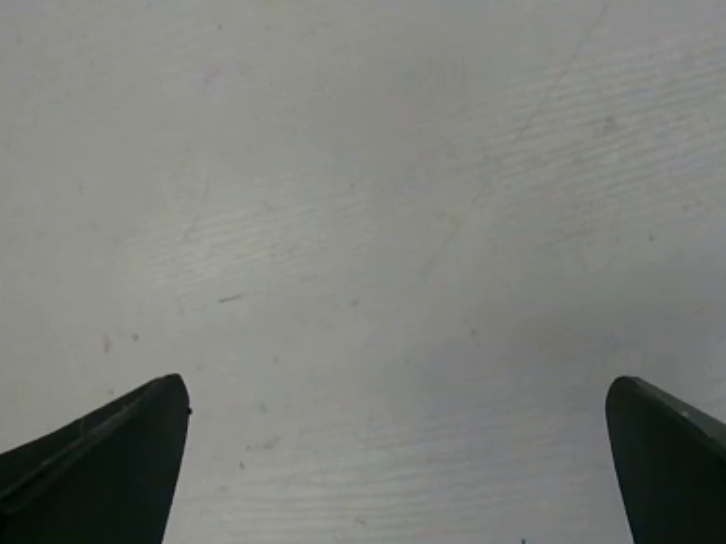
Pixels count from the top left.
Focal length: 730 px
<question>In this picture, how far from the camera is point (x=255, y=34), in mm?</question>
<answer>274 millimetres</answer>
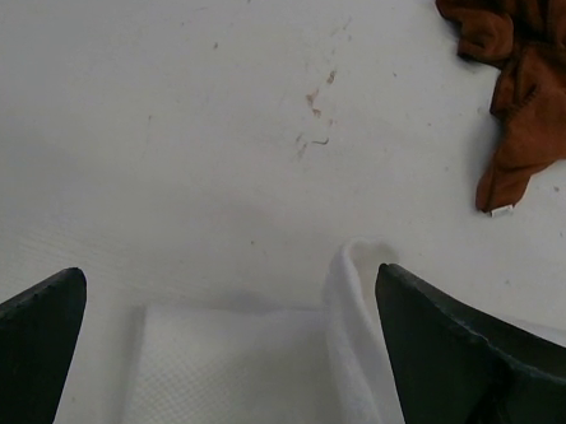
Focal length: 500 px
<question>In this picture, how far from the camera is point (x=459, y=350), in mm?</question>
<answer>94 millimetres</answer>
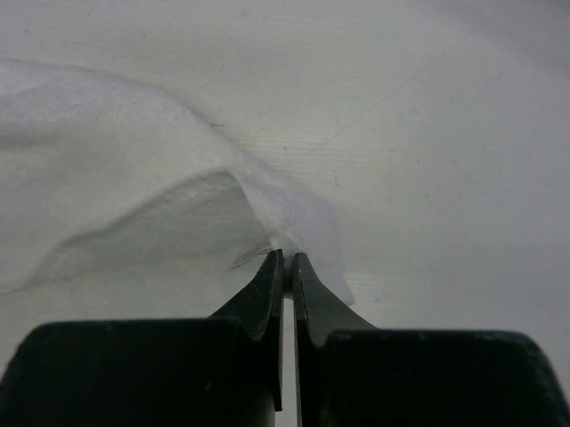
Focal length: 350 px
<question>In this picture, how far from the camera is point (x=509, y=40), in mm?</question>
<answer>272 millimetres</answer>
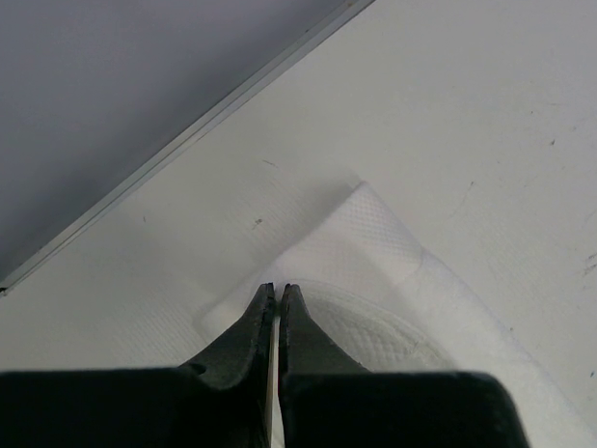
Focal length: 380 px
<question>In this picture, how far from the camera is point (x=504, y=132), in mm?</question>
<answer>331 millimetres</answer>
